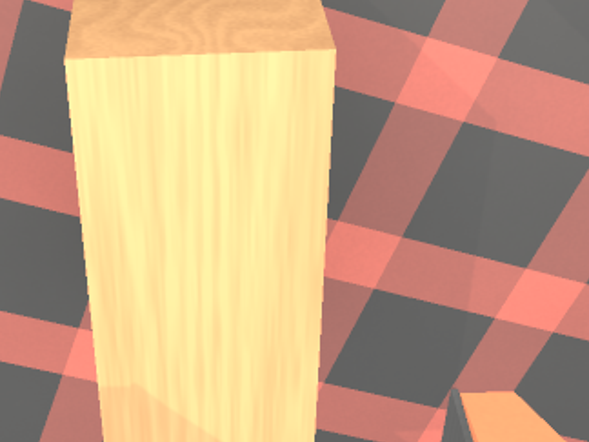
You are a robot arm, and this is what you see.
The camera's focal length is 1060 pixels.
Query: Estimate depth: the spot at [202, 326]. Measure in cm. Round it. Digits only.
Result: 16
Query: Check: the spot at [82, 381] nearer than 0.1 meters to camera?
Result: no
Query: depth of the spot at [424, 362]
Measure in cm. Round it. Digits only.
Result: 23
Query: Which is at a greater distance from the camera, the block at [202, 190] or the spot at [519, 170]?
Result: spot at [519, 170]
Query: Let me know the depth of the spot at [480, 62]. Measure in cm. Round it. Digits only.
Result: 18
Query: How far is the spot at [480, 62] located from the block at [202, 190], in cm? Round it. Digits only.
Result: 6
